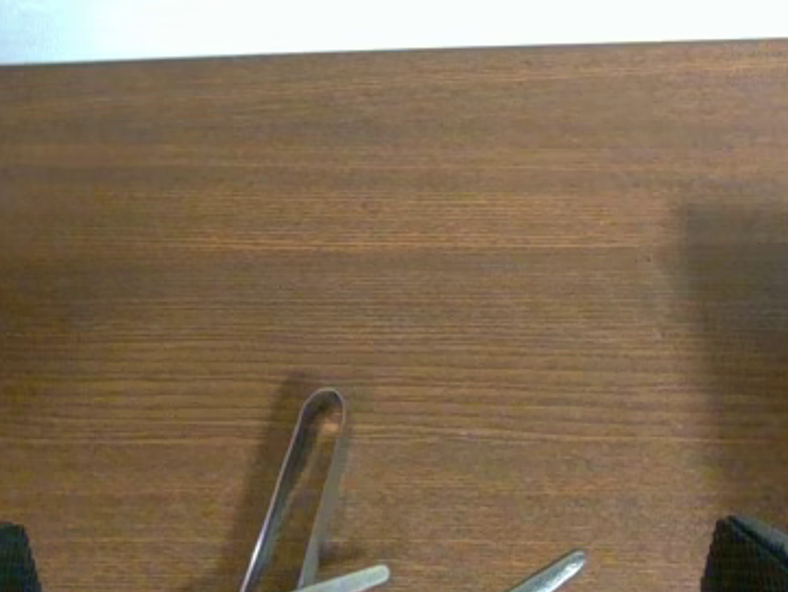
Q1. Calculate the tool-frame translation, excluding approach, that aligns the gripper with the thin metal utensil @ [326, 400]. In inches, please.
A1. Left: 1 in / down: 5 in.

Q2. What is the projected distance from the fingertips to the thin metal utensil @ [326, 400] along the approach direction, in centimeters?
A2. About 22 cm.

